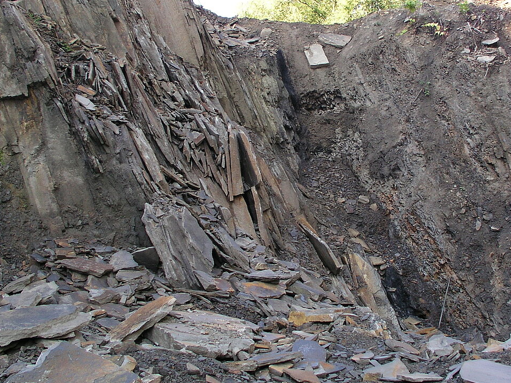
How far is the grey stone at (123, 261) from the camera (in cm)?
641.8
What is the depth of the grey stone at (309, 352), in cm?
492.2
